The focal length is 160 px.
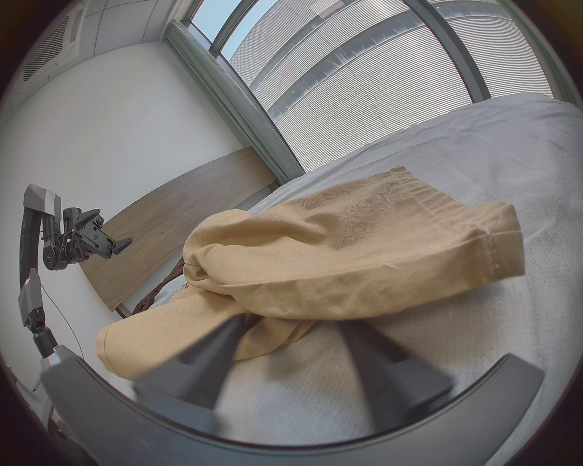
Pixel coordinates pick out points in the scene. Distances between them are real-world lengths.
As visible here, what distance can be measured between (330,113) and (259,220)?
1123mm

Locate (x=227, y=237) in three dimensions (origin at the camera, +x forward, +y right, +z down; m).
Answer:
(0.178, -0.075, 0.004)

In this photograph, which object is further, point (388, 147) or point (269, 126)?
point (269, 126)

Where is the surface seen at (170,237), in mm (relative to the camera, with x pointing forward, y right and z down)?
(760, -682, 20)

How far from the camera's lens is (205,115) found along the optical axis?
3.452ft

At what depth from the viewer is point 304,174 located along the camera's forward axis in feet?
3.976

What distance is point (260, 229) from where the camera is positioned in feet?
0.532

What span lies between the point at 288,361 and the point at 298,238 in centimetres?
10.2

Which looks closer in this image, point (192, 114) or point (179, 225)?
point (179, 225)

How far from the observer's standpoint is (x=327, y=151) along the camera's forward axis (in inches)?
42.04

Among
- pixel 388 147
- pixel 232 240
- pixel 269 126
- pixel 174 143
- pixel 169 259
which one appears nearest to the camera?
pixel 232 240

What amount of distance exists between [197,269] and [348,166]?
1.522 feet

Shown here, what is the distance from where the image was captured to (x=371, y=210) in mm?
137

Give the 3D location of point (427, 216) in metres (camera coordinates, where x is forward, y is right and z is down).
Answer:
(0.090, 0.098, -0.013)

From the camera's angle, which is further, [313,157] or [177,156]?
[313,157]

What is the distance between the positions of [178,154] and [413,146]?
4.197ft

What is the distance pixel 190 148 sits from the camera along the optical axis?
94.9cm

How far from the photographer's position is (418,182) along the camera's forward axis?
0.134m

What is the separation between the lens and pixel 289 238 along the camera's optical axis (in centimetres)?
14.7

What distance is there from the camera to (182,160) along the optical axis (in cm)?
90.5

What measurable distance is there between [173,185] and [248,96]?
37.87 inches

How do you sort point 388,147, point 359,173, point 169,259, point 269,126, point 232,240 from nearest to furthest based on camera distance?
point 232,240 → point 359,173 → point 388,147 → point 169,259 → point 269,126

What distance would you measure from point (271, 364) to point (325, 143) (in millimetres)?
1242
